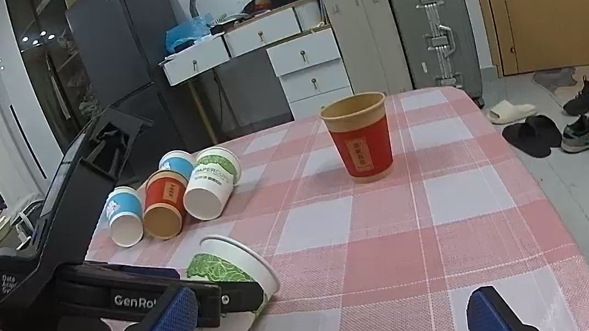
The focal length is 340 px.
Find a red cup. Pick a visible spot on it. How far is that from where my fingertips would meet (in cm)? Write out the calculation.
Where the fingertips would meet: pixel (333, 290), depth ≈ 12.9 cm
Red cup: pixel (357, 126), depth ≈ 33.7 cm
Ahead = object depth - fingertip depth = 33.7 - 12.9 = 20.8 cm
Right of the fingertips ≈ 2.6 cm
Down from the fingertips ≈ -10.8 cm
Distance = √(ahead² + right² + down²) = √(20.8² + 2.6² + (-10.8)²) = 23.6 cm
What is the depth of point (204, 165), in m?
0.432
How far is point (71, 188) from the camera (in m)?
0.127
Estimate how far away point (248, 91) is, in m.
2.222
